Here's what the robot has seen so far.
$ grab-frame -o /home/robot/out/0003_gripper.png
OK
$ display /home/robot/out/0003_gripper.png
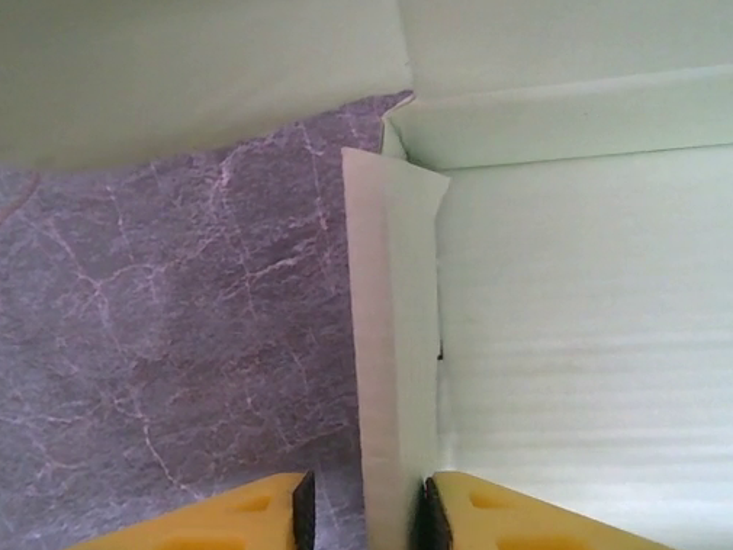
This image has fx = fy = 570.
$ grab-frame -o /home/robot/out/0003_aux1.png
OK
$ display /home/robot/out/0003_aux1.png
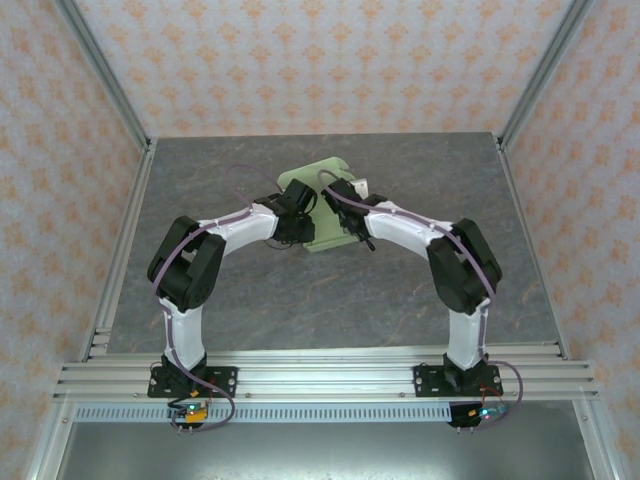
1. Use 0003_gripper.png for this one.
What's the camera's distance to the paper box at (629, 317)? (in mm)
111
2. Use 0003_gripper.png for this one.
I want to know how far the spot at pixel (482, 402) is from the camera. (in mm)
113
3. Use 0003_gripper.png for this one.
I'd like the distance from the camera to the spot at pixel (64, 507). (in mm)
102
